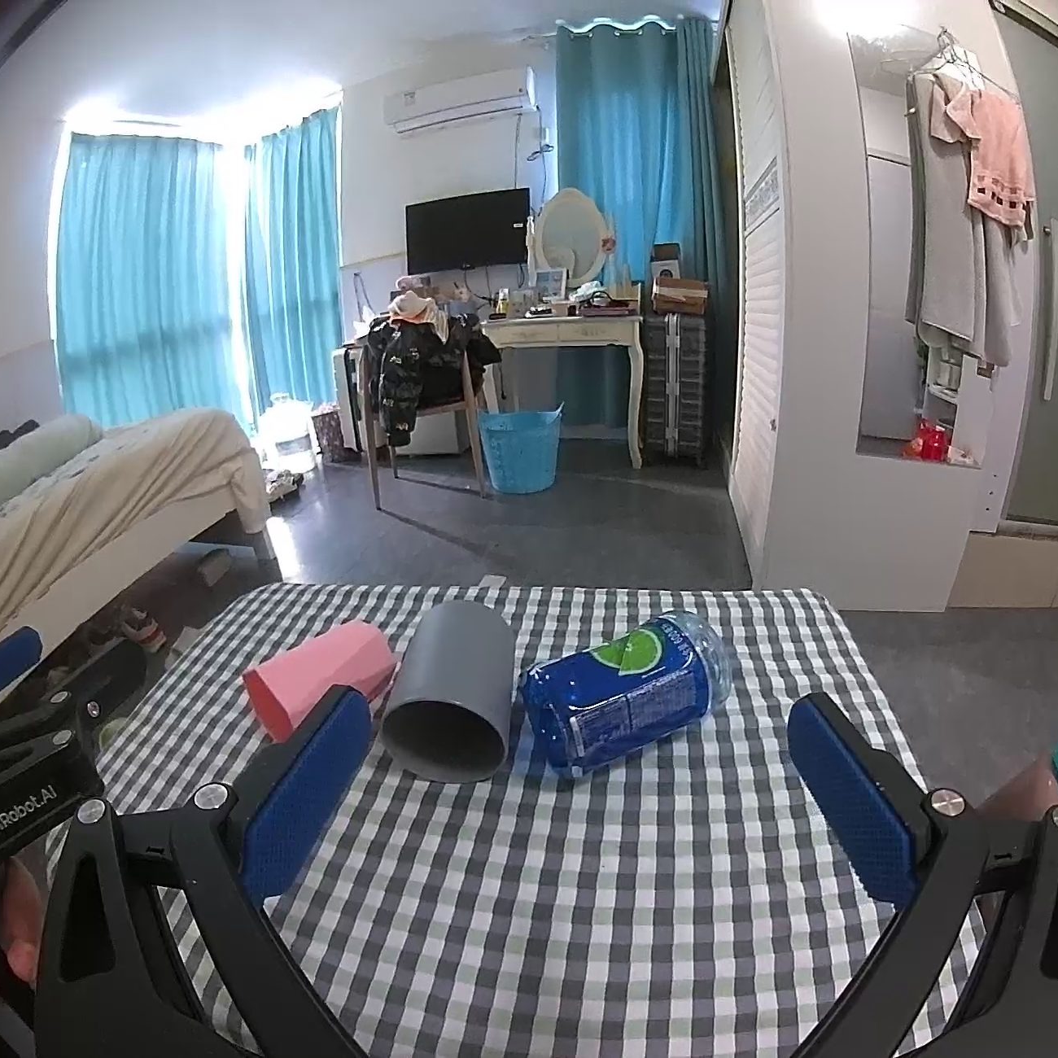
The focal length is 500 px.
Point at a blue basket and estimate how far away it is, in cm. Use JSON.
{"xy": [521, 442], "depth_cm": 196.1}
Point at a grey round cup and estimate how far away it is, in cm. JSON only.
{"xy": [443, 725], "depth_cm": 29.4}
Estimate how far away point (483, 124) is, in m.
1.99
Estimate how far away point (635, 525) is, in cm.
179.4
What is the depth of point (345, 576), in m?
1.50
